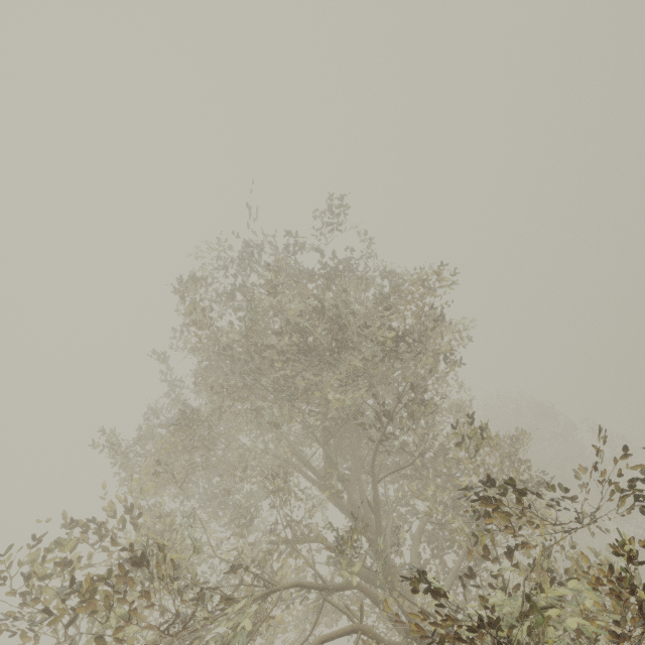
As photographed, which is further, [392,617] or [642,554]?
[642,554]

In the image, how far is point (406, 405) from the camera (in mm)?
5891

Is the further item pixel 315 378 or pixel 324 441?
pixel 324 441

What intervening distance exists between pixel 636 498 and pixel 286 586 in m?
5.00

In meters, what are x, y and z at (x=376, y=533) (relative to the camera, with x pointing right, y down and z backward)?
(1.13, 4.43, -6.76)

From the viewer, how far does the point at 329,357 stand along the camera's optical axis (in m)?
7.30

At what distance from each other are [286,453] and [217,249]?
5.48 meters

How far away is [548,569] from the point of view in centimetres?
481

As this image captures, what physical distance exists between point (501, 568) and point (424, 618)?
1.89m

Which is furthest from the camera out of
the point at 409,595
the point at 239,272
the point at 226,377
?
the point at 239,272

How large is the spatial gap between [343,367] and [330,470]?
2772mm

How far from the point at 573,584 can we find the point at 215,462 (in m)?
8.07

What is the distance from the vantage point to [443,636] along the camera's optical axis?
3.56 metres

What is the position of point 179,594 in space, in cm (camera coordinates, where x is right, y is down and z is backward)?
(-145, 276, -328)

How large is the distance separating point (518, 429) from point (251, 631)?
8.02m

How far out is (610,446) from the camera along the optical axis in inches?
1088

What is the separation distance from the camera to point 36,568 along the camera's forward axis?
12.4 feet

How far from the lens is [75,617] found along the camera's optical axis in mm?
3219

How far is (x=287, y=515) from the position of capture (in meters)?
6.61

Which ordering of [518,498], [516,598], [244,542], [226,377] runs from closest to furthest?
1. [518,498]
2. [516,598]
3. [244,542]
4. [226,377]

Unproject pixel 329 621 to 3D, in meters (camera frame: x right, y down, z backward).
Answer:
(0.18, 8.05, -8.69)

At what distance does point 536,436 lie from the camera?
2795 cm
